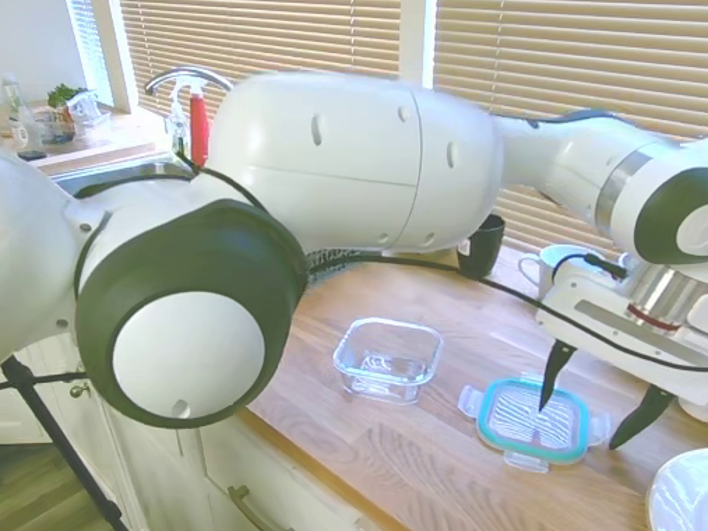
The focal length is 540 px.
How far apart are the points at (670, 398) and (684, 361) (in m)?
0.049
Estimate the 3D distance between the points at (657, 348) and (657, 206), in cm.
19.3
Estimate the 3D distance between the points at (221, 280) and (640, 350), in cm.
46.3
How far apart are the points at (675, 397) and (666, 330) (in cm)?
8.4
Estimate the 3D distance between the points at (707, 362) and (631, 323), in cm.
7.8
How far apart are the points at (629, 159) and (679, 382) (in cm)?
24.8
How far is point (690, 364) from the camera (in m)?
0.537
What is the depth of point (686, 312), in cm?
50.2
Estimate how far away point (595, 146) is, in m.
0.469
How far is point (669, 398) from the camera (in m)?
0.563
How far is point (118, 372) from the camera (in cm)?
24.6
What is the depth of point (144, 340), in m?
0.240
